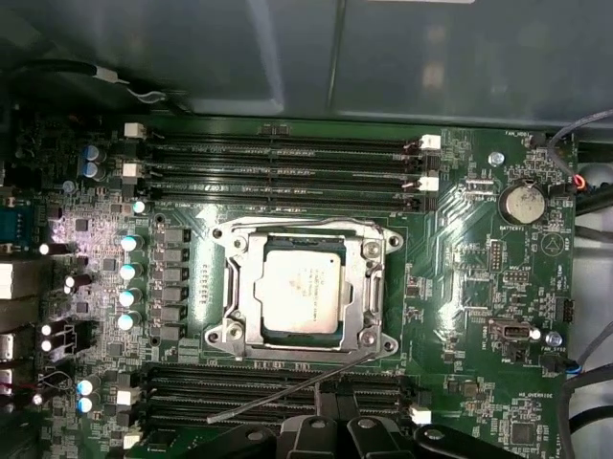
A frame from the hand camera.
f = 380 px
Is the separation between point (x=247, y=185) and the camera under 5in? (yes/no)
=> no
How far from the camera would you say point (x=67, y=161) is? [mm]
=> 205mm from the camera.
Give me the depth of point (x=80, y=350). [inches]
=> It's 8.1in away.
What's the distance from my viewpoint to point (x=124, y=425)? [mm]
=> 186mm from the camera.
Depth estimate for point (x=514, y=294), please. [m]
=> Maybe 0.201m.
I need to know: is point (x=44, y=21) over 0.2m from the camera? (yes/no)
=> no
